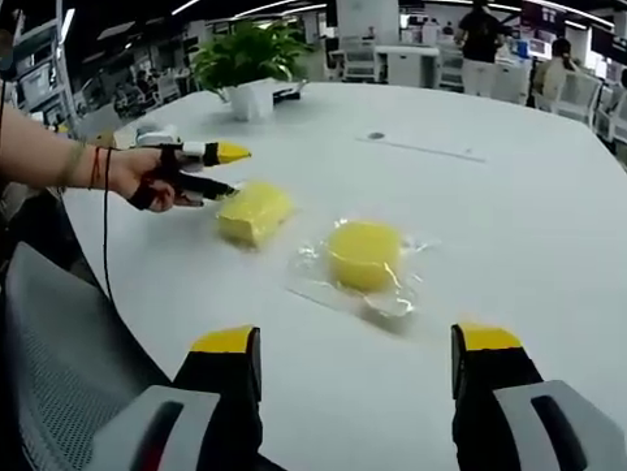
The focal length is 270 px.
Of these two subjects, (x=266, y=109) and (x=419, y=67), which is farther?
(x=419, y=67)

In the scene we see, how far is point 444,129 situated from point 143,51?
6.53m

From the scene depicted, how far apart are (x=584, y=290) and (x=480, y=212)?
0.647 ft

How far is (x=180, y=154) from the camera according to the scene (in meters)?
0.35

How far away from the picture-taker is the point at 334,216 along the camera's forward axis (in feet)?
1.30

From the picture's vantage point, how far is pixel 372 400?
7.94 inches

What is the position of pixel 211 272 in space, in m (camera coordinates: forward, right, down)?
(0.347, -0.137, 0.051)

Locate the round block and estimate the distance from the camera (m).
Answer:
[366, 255], 0.281 m

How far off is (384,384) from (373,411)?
2.8 centimetres

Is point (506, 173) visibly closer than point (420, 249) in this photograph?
No

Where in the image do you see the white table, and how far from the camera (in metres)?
(549, 227), 0.297 metres

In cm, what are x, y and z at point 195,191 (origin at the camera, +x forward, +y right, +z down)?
(39.4, -18.4, -6.3)

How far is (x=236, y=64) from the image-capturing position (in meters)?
0.64

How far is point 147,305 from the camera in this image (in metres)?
0.32

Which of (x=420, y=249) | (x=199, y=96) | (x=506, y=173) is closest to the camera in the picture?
(x=420, y=249)

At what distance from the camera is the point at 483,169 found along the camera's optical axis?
17.11 inches

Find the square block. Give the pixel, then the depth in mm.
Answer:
(254, 210), 368 mm

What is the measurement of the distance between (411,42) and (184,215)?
224.84 inches

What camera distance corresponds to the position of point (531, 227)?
0.31m

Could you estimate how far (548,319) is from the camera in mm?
204
